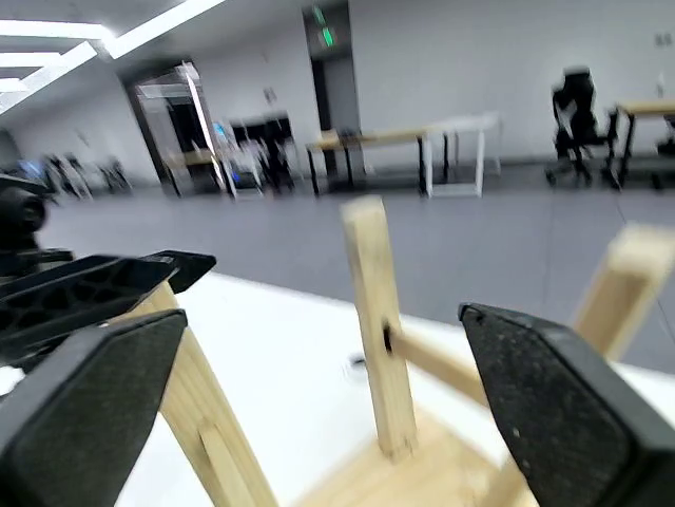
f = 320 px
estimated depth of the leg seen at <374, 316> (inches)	8.9
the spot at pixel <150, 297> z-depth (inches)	5.6
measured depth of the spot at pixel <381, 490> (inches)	10.9
